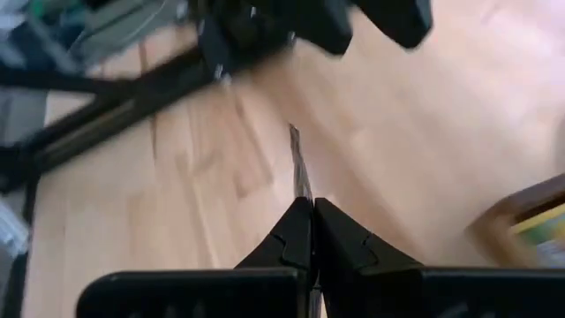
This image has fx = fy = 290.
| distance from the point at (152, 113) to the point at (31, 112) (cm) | 27.0 |
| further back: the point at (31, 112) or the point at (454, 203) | point at (31, 112) |
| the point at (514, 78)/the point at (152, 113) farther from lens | point at (152, 113) |
